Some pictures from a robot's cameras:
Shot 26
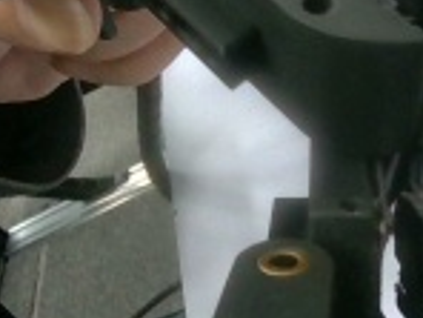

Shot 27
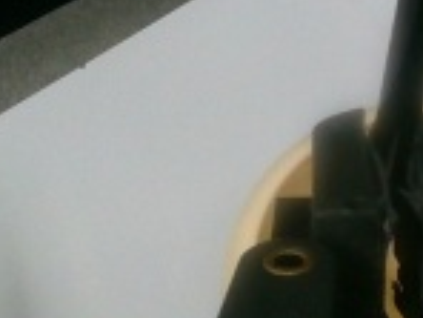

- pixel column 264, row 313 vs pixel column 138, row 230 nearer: Pixel column 264, row 313
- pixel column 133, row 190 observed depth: 32.1 centimetres
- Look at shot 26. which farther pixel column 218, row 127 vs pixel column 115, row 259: Pixel column 115, row 259
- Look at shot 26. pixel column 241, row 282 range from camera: 6.8 centimetres
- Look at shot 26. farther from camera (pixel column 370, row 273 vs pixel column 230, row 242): Pixel column 230, row 242
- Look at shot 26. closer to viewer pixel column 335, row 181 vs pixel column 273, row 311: Pixel column 273, row 311
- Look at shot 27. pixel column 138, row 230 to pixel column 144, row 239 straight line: 0.6 centimetres
